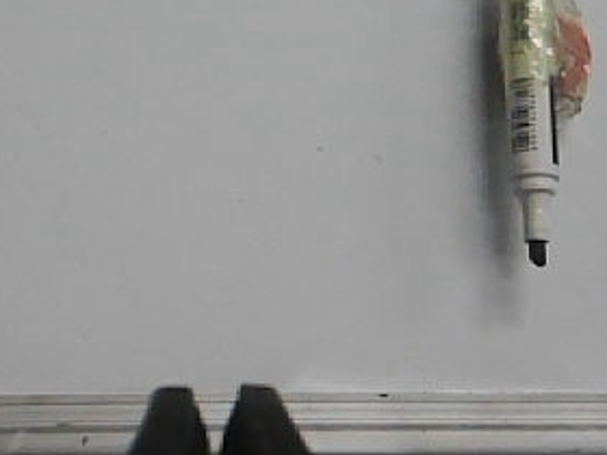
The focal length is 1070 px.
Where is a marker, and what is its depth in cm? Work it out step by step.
Pixel: (527, 35)
Edges: (502, 57), (554, 57)
Size in pixels = 554 - 502 = 52 px
True size: about 1.5 cm
Depth = focal length * true size / size in pixels = 1070 * 1.5 / 52 = 30.9 cm
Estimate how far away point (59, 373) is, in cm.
32.8
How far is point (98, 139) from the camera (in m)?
0.345
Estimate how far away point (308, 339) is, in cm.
32.9
